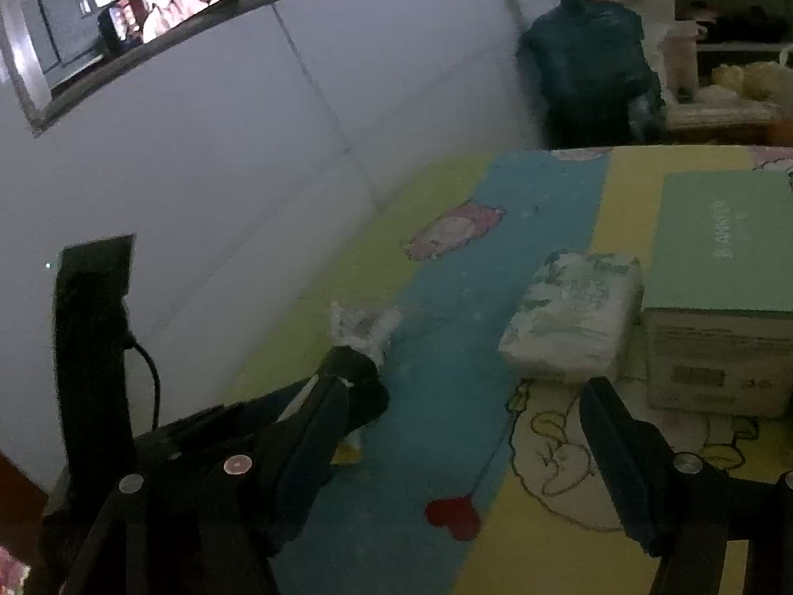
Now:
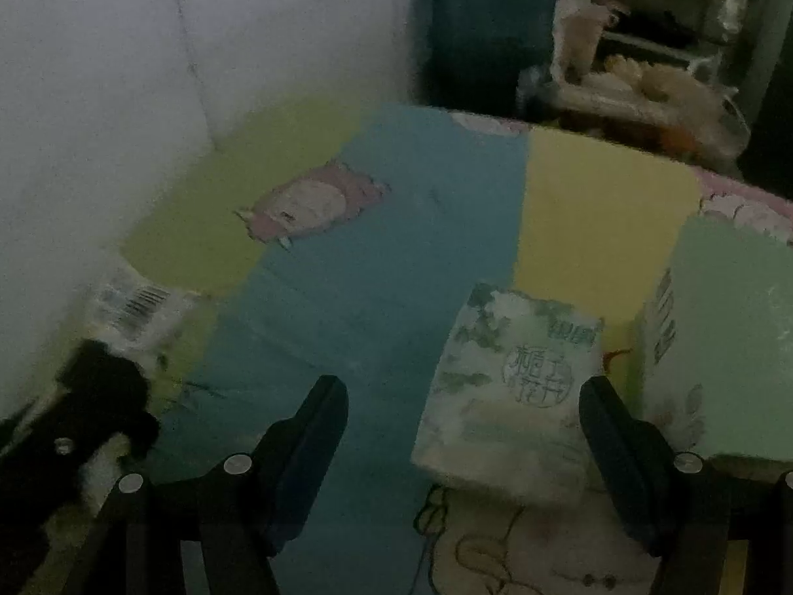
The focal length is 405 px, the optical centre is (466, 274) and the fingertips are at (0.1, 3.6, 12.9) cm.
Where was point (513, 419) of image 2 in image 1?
[564, 320]
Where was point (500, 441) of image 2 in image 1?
[554, 333]
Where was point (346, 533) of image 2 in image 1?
[455, 413]
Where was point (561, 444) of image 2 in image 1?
[594, 331]
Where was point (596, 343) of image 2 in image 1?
[630, 272]
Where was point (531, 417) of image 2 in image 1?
[576, 317]
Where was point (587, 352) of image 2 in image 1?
[622, 278]
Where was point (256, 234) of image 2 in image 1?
[414, 257]
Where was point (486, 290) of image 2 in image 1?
[556, 254]
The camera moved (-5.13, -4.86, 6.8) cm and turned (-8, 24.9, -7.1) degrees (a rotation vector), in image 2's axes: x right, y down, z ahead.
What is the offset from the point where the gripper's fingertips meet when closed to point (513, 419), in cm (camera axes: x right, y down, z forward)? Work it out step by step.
Match in image 1: (564, 320)
Lens distortion: small
Without the rotation = (564, 320) rotated by (8, -24.9, 7.1) degrees = (382, 263)
Parallax in y = 263 - 419 = -156 px
Pixels from centre = 263 - 274 = -11 px
Depth = (focal length * move down - pixels from centre * move ahead) / parallax = (405 * (-4.86) - (-11) * 6.8) / (-156) = (-1968.3 - (-74.8)) / (-156) = -1893.5 / (-156) = 12.1 cm
Right of the camera: about 1.5 cm
Down from the camera: about 4.6 cm
Offset = (right, down, depth) - fingertips = (1.5, 4.6, 12.1) - (0.1, 3.6, 12.9) = (1.4, 1.0, -0.8) cm
Between the fingers? yes
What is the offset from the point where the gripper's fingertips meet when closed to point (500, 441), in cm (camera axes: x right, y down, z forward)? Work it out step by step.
Match in image 1: (554, 333)
Lens distortion: small
Without the rotation = (554, 333) rotated by (8, -24.9, 7.1) degrees = (371, 275)
Parallax in y = 275 - 441 = -166 px
Pixels from centre = 275 - 274 = 1 px
Depth = (focal length * move down - pixels from centre * move ahead) / parallax = (405 * (-4.86) - 1 * 6.8) / (-166) = (-1968.3 - 6.8) / (-166) = -1975.1 / (-166) = 11.9 cm
Right of the camera: about 1.1 cm
Down from the camera: about 5.2 cm
Offset = (right, down, depth) - fingertips = (1.1, 5.2, 11.9) - (0.1, 3.6, 12.9) = (1.0, 1.6, -1.0) cm
Between the fingers? maybe
